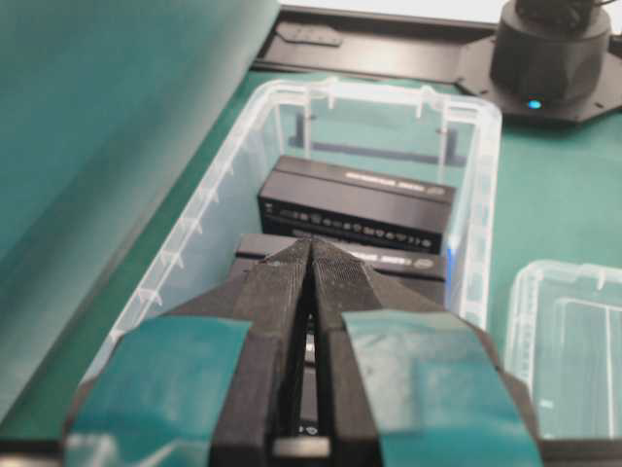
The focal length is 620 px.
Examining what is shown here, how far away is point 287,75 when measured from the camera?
81.8 cm

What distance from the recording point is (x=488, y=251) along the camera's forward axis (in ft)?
1.168

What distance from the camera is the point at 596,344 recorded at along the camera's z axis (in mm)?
491

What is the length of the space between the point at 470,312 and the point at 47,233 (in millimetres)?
348

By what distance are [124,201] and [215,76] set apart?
0.224m

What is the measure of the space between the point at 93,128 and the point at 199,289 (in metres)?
0.217

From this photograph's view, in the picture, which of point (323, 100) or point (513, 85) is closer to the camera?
point (323, 100)

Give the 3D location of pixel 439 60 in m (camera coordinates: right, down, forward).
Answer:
(0.189, -0.229, 0.839)

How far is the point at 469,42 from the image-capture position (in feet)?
2.897

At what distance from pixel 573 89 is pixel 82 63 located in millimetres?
528

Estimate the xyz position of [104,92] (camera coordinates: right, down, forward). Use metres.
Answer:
(-0.175, -0.122, 0.551)

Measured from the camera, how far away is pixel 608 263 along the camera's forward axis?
55.5 centimetres

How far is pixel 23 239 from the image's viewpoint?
1.577 ft

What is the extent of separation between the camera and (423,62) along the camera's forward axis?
83.6 cm

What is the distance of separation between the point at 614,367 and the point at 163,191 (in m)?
0.448

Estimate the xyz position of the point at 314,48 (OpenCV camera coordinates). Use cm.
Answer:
(2.0, -25.9, 88.2)

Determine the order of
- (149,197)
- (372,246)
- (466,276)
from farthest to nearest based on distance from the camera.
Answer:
(149,197), (372,246), (466,276)

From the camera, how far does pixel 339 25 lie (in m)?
0.929

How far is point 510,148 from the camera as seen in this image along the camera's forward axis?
68.8cm

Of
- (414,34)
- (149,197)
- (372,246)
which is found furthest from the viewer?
(414,34)

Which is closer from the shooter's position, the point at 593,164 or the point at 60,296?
the point at 60,296

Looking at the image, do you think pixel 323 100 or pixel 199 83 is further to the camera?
pixel 199 83

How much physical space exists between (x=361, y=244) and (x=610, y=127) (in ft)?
1.353
